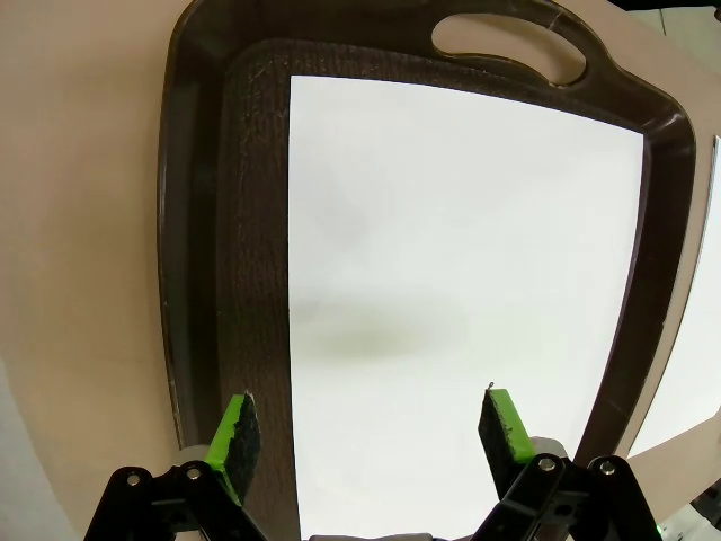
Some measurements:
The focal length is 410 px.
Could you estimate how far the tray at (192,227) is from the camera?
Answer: Approx. 15 centimeters
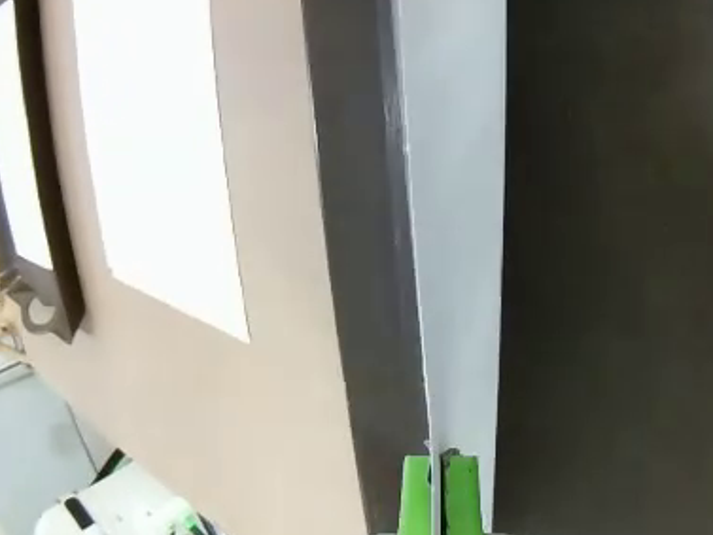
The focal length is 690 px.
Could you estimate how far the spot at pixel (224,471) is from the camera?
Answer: Approx. 55 centimeters
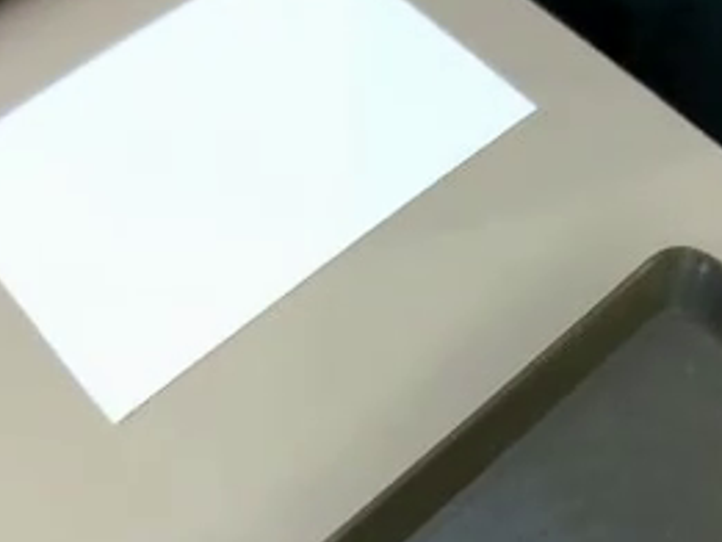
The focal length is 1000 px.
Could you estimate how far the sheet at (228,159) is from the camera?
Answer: Approx. 57 centimeters
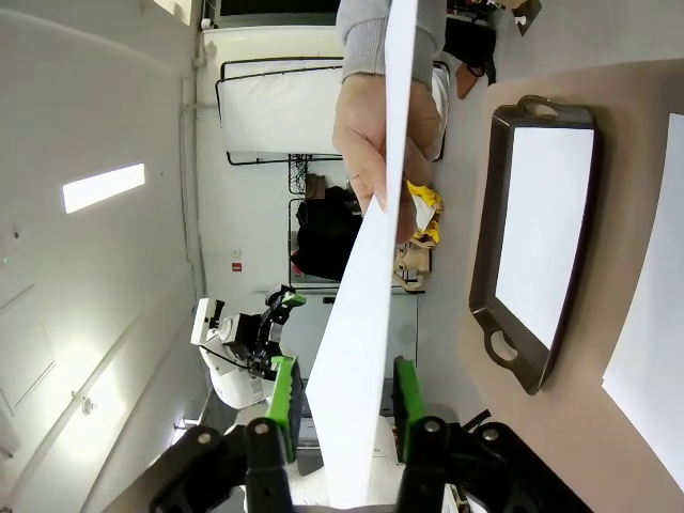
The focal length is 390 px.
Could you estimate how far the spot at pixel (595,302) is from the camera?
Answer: Approx. 39 centimeters
